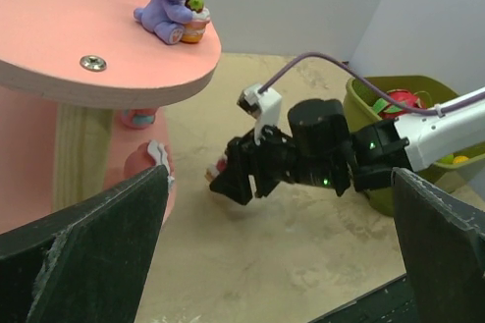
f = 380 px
[request] The gripper needs to line up with the purple bunny at (167, 15); what side-to-side move does that take? (in mm)
[reply] 79 to the left
[request] How far off is the purple bunny at (167, 15) from whoever took this picture? (in mm) Number only.
[reply] 255
